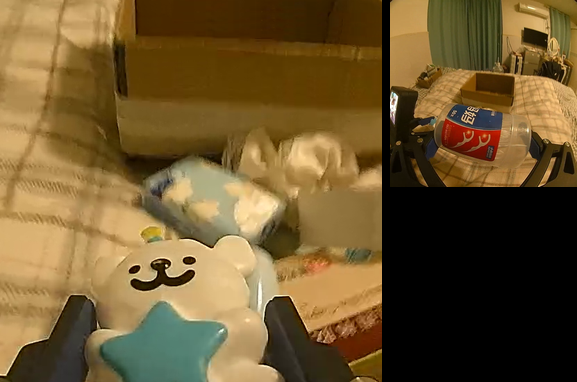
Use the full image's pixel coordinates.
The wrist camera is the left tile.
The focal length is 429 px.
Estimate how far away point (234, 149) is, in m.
0.27
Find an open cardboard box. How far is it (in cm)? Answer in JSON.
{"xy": [264, 64], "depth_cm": 24.4}
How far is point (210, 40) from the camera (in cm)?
42.0
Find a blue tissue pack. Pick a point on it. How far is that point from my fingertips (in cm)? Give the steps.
Where the fingertips would meet: pixel (177, 309), depth ≈ 13.1 cm
Blue tissue pack: pixel (216, 202), depth ≈ 23.8 cm
Forward = object depth - fingertip depth = 23.8 - 13.1 = 10.7 cm
Right of the fingertips ≈ 2.1 cm
Down from the fingertips ≈ -3.2 cm
Straight-line distance = sqrt(forward^2 + right^2 + down^2) = sqrt(10.7^2 + 2.1^2 + (-3.2)^2) = 11.4 cm
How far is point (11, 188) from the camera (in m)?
0.22
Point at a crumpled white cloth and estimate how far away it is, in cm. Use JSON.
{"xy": [299, 154], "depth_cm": 25.4}
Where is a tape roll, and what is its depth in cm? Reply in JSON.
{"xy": [369, 216], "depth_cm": 19.3}
